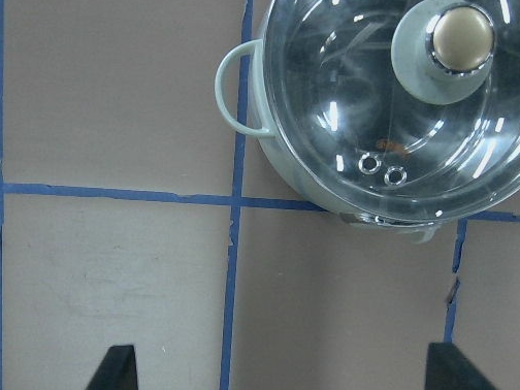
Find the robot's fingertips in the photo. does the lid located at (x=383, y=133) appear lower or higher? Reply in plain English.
The lid located at (x=383, y=133) is higher in the photo.

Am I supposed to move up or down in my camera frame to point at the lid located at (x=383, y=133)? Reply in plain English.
To aim directly at the lid located at (x=383, y=133), the end effector must shift, in its own camera frame, up.

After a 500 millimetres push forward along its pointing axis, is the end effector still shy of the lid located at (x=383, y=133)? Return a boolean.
False

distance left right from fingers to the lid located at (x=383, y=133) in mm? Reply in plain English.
With respect to the gripper tips, the lateral displacement of the lid located at (x=383, y=133) is 102 millimetres right.

